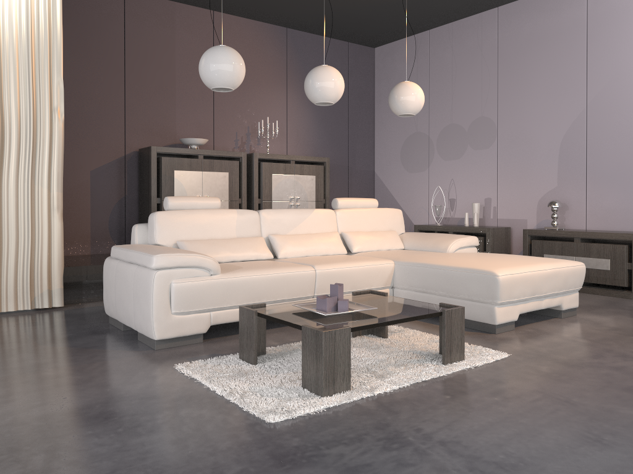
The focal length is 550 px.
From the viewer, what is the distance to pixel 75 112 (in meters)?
5.34

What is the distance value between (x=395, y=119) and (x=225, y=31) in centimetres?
251

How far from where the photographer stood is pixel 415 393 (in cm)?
231

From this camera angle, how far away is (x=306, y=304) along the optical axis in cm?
278

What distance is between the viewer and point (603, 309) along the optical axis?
13.7 feet

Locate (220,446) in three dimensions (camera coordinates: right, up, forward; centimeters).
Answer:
(-32, -78, 180)

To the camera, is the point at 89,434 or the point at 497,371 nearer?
the point at 89,434

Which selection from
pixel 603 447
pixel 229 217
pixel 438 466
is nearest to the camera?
pixel 438 466

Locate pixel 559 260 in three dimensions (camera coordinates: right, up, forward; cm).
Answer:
(171, -36, 385)

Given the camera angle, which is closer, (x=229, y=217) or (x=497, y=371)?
(x=497, y=371)

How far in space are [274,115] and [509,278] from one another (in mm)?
4081

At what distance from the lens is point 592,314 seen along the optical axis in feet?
13.0

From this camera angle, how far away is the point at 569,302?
385 cm

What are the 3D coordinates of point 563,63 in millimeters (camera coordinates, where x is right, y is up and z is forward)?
(2476, 1467, 5490)

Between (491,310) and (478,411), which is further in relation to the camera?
(491,310)

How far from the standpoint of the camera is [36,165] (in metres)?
4.10

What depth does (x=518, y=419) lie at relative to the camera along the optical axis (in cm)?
203

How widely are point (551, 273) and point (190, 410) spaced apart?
2.57 meters

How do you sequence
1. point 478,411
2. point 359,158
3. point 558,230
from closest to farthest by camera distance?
point 478,411 → point 558,230 → point 359,158

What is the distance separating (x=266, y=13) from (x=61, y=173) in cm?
321

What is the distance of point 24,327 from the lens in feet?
11.7

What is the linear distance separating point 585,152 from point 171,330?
14.1 ft

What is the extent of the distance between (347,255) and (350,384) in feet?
6.49
